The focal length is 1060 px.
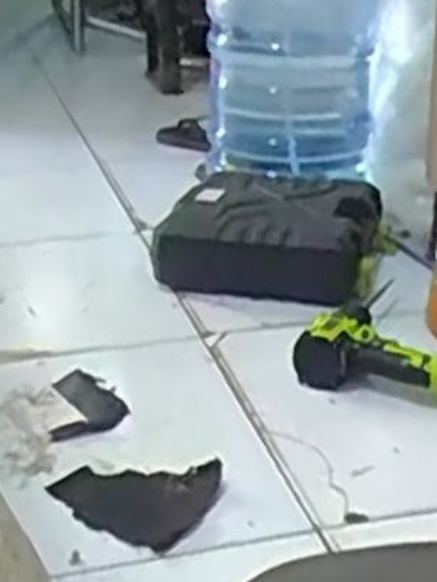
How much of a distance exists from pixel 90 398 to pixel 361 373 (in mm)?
276

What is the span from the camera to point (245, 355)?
3.849ft

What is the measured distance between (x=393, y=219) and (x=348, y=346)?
44.5 cm

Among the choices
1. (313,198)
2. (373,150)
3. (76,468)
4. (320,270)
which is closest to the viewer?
(76,468)

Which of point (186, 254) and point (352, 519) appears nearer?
point (352, 519)

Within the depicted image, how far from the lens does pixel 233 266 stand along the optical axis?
1280mm

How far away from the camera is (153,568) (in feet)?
2.716

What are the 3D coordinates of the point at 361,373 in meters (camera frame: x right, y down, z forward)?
(0.146, 0.084, 1.086)

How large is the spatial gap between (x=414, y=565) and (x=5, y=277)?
2.913 feet

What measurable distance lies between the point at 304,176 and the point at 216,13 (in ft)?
0.956

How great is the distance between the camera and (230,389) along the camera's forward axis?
1.110 m

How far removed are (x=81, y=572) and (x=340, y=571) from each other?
295 mm

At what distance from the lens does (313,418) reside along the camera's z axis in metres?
1.030

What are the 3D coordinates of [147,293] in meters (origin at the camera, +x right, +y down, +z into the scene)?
(-0.089, 0.003, 1.327)

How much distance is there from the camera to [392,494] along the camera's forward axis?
36.33 inches

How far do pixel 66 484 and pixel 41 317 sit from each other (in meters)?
0.363

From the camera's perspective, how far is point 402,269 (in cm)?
151.2

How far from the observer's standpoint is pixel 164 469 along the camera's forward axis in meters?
0.957

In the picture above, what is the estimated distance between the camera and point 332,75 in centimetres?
159.3

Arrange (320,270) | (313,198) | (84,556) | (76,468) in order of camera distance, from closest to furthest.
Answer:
1. (84,556)
2. (76,468)
3. (320,270)
4. (313,198)

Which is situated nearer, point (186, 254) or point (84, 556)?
point (84, 556)

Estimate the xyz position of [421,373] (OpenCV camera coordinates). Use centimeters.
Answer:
(20.3, 8.2, 106.0)

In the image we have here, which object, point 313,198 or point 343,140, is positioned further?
point 343,140
